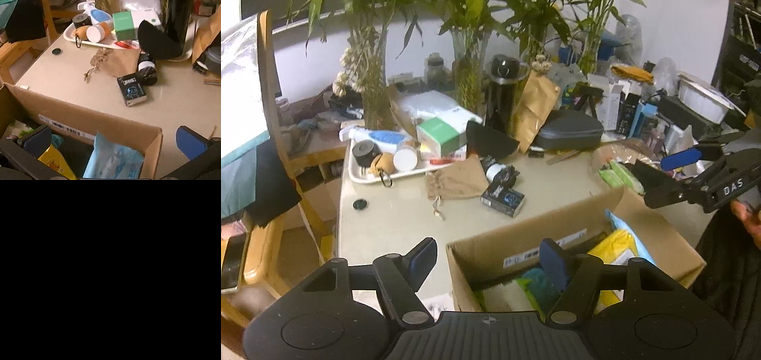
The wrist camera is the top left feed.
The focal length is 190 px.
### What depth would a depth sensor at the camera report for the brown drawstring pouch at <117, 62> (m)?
0.530m

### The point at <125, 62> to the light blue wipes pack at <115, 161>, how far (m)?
0.345m

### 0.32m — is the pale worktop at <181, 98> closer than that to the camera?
no

